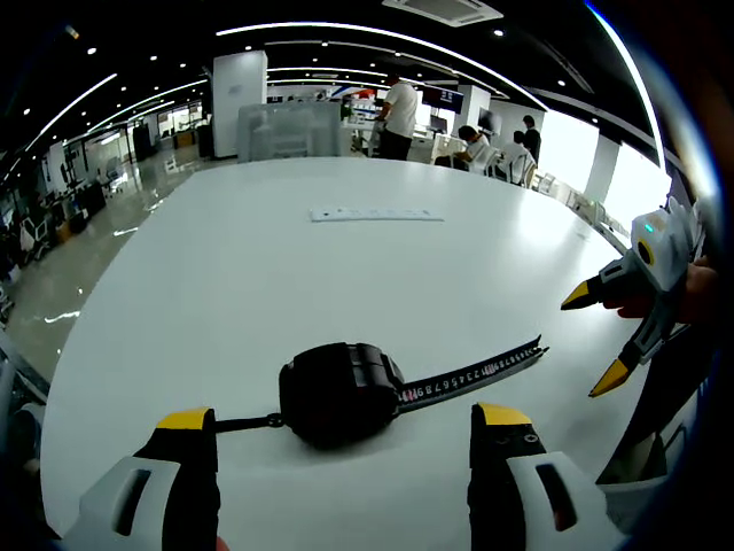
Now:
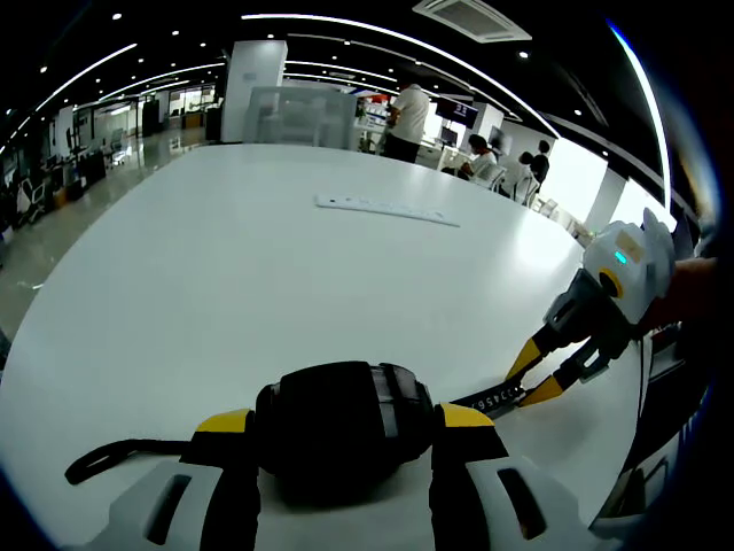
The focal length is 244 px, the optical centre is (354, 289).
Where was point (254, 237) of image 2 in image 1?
[263, 258]
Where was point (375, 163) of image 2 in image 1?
[366, 167]
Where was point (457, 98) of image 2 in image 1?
[441, 83]
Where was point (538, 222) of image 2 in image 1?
[537, 201]
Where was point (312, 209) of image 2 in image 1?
[307, 225]
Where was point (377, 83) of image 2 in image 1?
[361, 78]
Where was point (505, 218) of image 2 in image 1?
[502, 203]
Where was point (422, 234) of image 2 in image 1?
[413, 235]
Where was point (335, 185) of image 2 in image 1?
[330, 197]
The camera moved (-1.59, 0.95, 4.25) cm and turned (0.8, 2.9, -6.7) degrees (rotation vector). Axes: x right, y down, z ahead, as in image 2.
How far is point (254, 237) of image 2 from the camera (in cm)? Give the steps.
Same point in image 1: (263, 258)
Lens distortion: too large to triangulate
Depth by eye ≈ 27.0 cm
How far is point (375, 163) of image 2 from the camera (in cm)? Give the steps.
Same point in image 1: (366, 167)
Lens distortion: too large to triangulate
Depth by eye ≈ 65.6 cm
